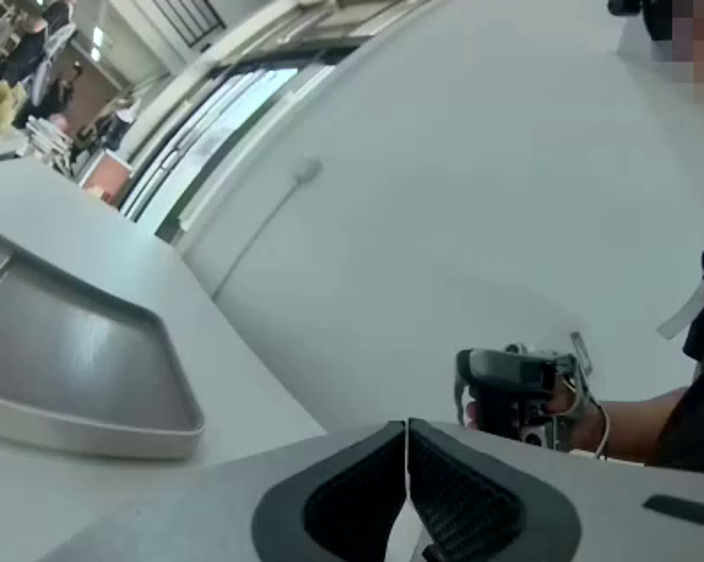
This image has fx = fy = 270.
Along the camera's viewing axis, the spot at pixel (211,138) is 1980 mm out.
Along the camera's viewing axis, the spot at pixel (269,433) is 358 mm out.
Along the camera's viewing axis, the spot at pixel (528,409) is 205 mm out.
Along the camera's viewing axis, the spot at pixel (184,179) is 1891 mm out.
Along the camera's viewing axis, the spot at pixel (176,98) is 2711 mm out.
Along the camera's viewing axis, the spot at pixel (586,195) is 532 mm out.
